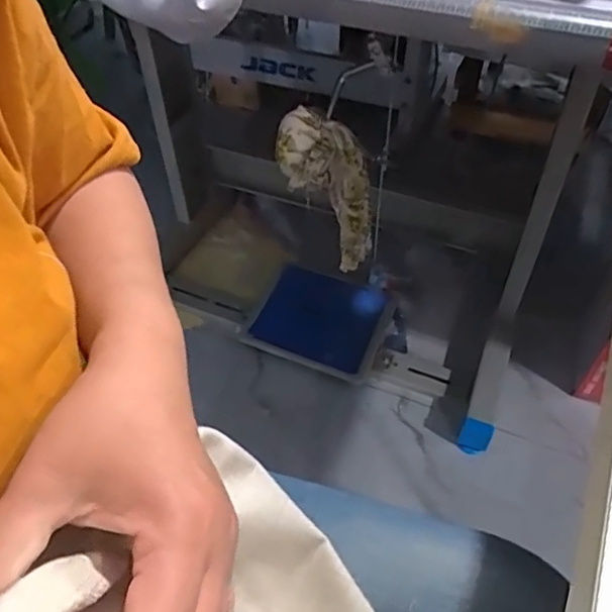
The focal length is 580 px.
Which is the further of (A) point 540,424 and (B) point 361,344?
(B) point 361,344

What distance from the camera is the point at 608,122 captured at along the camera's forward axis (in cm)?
181.0

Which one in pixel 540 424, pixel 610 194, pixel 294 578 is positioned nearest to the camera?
pixel 294 578

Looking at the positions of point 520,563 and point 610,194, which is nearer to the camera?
point 520,563

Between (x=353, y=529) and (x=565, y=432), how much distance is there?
0.841 meters

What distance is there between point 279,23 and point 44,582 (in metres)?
1.943

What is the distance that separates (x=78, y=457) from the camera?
8.00 inches

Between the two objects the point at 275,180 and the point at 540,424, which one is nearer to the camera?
the point at 540,424

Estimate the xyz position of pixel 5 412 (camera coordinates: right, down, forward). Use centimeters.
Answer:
(-10.8, 3.8, 21.0)

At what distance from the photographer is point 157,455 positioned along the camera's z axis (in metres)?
0.206

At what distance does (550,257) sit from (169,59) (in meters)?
1.038

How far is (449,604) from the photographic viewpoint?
1.186ft

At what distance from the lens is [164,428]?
21.7 centimetres

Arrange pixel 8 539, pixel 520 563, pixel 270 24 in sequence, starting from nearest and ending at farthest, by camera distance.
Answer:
pixel 8 539, pixel 520 563, pixel 270 24

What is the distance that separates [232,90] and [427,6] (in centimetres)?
136.0

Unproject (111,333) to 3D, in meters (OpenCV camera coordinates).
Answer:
(-0.083, 0.012, 0.250)

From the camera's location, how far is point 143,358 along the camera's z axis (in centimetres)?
24.1

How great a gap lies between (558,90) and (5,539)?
7.463ft

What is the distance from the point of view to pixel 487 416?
1120 millimetres

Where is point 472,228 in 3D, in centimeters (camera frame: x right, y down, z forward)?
(34.9, -16.2, 122.9)

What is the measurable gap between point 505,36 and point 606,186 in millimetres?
1085

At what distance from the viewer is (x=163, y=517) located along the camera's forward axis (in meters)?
0.193

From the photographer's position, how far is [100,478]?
200 mm
